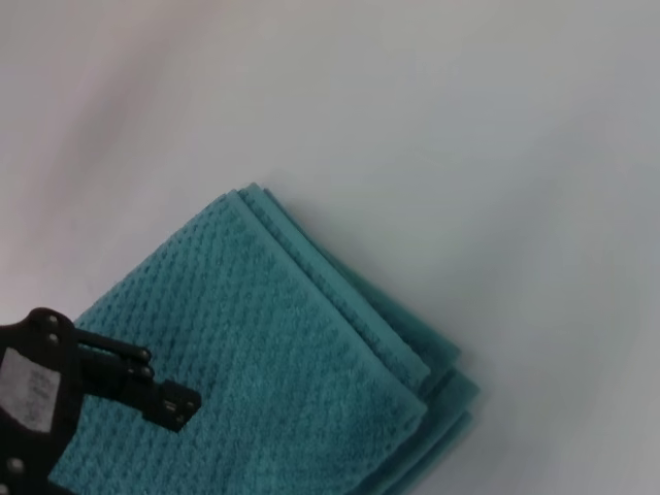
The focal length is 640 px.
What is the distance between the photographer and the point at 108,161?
1.183 feet

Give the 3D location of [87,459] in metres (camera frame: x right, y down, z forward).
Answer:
(-0.105, 0.102, 0.301)

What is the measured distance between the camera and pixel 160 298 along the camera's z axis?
1.034ft

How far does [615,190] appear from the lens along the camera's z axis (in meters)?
0.309

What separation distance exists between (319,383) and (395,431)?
1.58 inches

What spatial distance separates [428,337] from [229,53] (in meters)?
0.193

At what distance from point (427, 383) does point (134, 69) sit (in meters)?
0.239

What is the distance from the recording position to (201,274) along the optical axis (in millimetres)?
318

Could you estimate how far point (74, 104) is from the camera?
14.72 inches

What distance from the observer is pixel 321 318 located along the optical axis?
0.994 ft

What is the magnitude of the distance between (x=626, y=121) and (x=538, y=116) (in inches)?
1.60

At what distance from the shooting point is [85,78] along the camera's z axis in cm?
37.6

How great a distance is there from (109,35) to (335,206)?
0.173 m

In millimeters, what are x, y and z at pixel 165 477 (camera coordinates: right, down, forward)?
(-68, 109, 296)

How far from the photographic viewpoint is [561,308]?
30.0 centimetres

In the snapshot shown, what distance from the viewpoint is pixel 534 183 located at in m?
0.316

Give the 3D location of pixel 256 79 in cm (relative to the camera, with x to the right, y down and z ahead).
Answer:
(-3.2, -9.0, 35.7)

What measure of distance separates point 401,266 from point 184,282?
10.8cm
